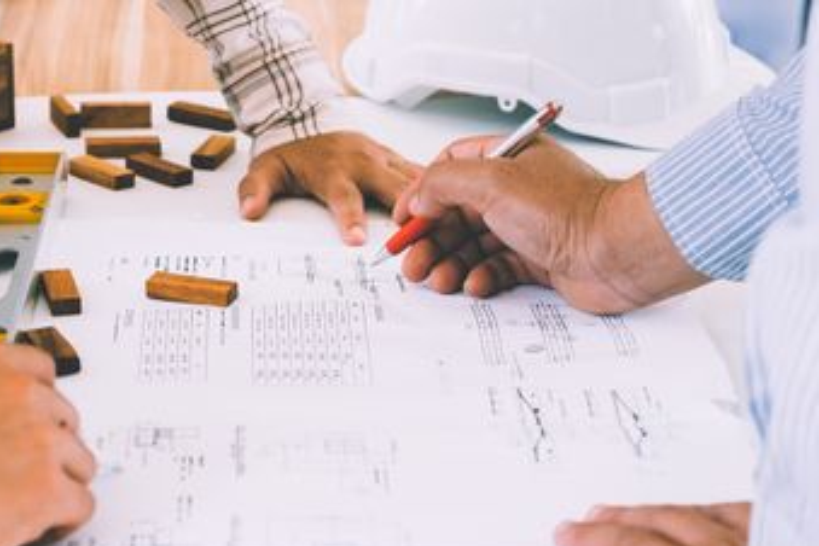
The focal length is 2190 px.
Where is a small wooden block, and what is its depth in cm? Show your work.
Pixel: (192, 288)
Edge pixels: (146, 283), (235, 293)
Span in pixels = sqrt((235 - 146)^2 + (293 - 283)^2) = 90 px
Actual span: about 5.0 cm
Depth = focal length * actual span / span in pixels = 2190 * 5.0 / 90 = 121.7 cm
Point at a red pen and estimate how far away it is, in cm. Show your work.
Pixel: (498, 153)
Edge pixels: (373, 266), (559, 105)
Span in pixels = sqrt((559 - 373)^2 + (266 - 105)^2) = 246 px
Actual span: about 14.3 cm
Depth = focal length * actual span / span in pixels = 2190 * 14.3 / 246 = 127.3 cm
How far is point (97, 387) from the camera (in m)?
1.124
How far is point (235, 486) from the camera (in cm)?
104.1
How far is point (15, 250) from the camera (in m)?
1.267
